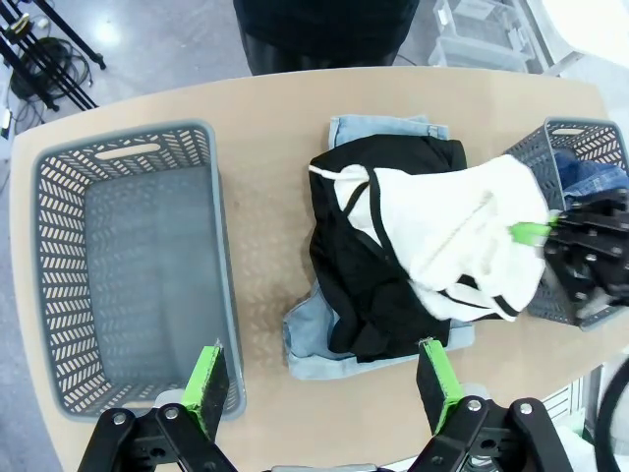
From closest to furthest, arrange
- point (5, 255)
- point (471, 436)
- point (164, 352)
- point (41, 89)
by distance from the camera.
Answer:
point (471, 436) → point (164, 352) → point (41, 89) → point (5, 255)

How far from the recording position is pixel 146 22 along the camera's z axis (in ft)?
4.46

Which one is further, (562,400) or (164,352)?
(562,400)

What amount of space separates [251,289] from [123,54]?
150.0 cm

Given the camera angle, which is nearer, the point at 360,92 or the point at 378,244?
the point at 378,244

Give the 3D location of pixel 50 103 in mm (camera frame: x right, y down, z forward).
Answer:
(-1162, -591, 1185)

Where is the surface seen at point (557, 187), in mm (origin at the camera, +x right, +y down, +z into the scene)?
(326, -67, 392)

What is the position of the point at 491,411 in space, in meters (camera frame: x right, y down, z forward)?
(0.053, 0.052, 0.087)

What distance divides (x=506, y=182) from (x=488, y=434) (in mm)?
241

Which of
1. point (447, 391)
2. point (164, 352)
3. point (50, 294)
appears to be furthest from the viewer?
point (164, 352)

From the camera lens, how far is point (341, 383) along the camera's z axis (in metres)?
0.45

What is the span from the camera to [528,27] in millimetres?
1637

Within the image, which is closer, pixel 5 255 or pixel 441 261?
pixel 441 261

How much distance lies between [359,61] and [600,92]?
0.58 m

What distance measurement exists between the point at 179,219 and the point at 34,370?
34.0 cm

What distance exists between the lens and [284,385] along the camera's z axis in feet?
1.45

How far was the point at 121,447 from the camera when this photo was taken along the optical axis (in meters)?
0.08

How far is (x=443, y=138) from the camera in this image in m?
0.45

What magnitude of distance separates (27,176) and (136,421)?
0.54 meters

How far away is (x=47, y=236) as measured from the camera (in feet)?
1.08

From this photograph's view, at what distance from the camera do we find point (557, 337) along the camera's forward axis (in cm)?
50.3

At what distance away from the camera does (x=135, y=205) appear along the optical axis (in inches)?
17.15

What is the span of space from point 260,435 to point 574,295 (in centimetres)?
41.5
